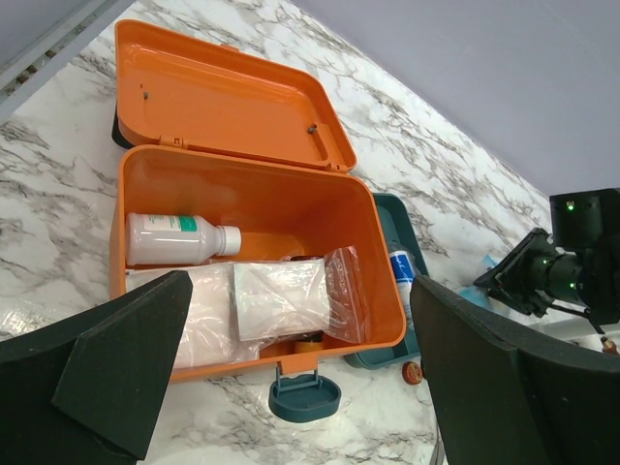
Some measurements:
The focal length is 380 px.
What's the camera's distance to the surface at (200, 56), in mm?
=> 383 millimeters from the camera.
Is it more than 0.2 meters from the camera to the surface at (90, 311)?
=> no
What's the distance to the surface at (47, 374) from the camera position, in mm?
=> 70 millimeters or so.
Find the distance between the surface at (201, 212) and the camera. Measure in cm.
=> About 35.8 centimeters from the camera.
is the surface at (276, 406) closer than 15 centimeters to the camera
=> no
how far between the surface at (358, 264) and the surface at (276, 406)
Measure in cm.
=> Just about 16.4 centimeters.
